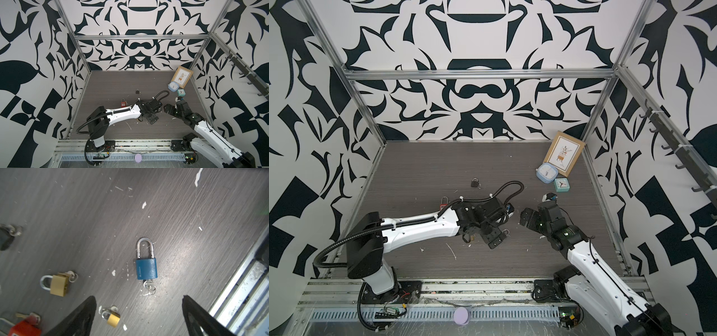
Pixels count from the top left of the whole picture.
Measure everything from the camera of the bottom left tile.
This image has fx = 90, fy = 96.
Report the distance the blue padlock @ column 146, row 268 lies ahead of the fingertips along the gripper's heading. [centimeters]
7.5 centimeters along the approach axis.
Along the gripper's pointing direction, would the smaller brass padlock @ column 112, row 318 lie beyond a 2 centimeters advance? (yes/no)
yes
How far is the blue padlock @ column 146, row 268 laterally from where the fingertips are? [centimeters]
Approximately 1.8 centimeters right.
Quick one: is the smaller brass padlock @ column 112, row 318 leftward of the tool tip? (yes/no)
yes
